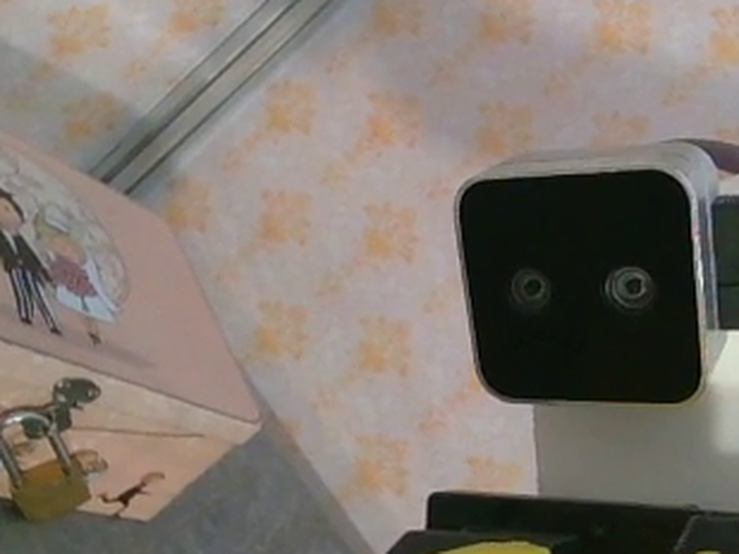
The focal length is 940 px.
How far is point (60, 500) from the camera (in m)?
0.438
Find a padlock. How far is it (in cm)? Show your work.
Pixel: (49, 490)
Endpoints: (8, 472), (71, 450)
Apparent size = sqrt((71 - 8)**2 + (472 - 450)**2) = 67 px
True size ~ 2.9 cm
Depth = focal length * true size / apparent size = 940 * 2.9 / 67 = 40.7 cm
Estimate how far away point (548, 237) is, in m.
0.159
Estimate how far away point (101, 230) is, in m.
0.506
